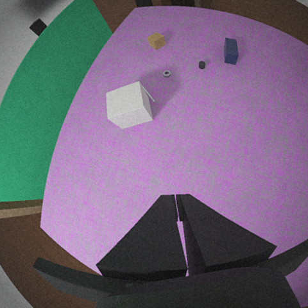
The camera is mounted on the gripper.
On which side, left or right, of the fingers is the driver bit @ (149, 95)?
left
In the left-right direction, how far is the cap @ (201, 64) from the fingers? Answer in m.
0.106 to the right
Relative to the gripper, how far over to the left or right is the block @ (230, 51)? Answer in m.
0.184 to the right
Please report the distance between the lens and the block @ (230, 51). Answer in m.
0.305
Is the box @ (128, 106) left or right of the gripper, and by how much? Answer in m.
0.073 to the left
